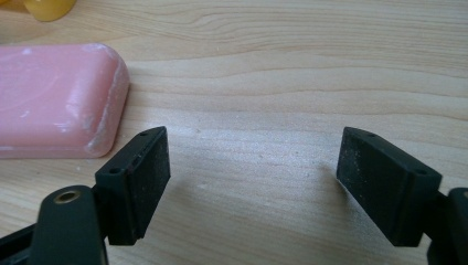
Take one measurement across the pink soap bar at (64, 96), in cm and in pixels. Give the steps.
True span ~ 5.3 cm
Endpoints: (64, 45), (64, 157)
Apparent span = 157 - 45 = 112 px
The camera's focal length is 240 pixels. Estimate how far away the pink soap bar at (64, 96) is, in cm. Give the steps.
Depth = focal length * true span / apparent span = 240 * 5.3 / 112 = 11.4 cm
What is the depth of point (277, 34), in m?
0.15
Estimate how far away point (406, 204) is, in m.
0.06
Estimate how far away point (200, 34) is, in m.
0.15
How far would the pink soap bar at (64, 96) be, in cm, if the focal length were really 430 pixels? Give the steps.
Depth = focal length * true span / apparent span = 430 * 5.3 / 112 = 20.3 cm
